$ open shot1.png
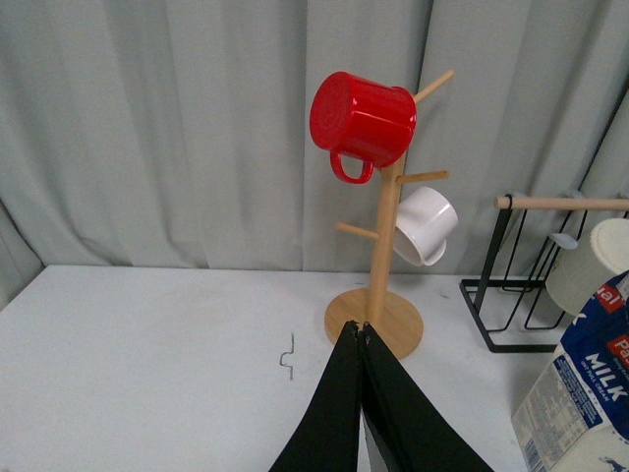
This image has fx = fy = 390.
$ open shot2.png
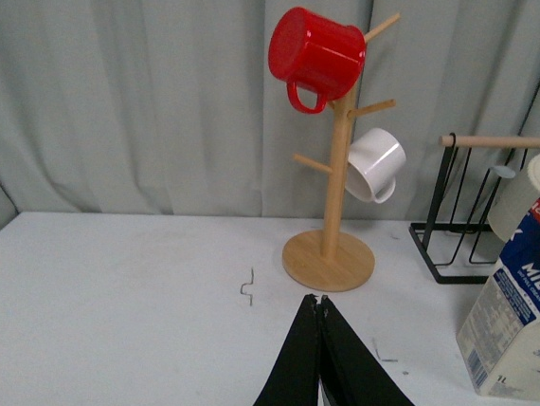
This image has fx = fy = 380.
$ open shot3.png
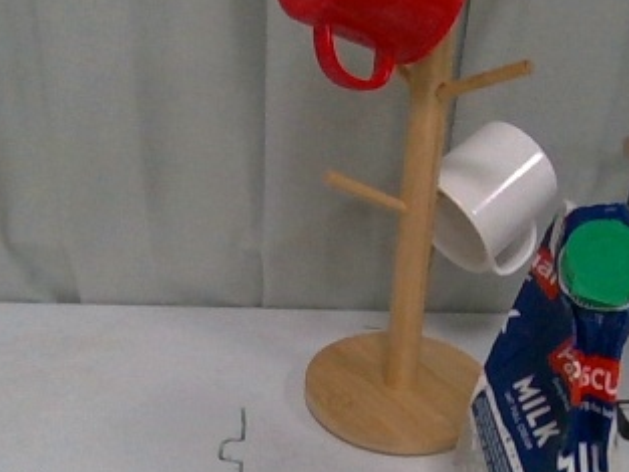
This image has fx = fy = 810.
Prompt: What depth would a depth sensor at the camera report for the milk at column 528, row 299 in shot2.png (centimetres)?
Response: 30.9 centimeters

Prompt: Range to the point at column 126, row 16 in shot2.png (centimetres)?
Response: 45.0 centimeters

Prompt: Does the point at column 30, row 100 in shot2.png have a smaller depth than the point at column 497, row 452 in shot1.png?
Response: no

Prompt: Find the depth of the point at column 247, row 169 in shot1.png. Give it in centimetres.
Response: 48.3 centimeters

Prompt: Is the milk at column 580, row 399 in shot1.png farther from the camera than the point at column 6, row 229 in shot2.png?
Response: no

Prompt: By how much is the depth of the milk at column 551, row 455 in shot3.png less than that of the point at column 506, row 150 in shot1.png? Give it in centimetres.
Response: 17.0 centimeters

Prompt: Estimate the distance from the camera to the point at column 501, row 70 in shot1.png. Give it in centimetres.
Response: 40.4 centimeters

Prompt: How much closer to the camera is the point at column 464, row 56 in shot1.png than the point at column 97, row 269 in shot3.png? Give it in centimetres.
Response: 21.1 centimeters

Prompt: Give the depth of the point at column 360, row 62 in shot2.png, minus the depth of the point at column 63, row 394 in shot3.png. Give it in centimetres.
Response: -16.1 centimeters

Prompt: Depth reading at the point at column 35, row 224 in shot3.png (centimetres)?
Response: 58.4 centimeters

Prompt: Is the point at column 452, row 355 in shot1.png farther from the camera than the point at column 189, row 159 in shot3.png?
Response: no

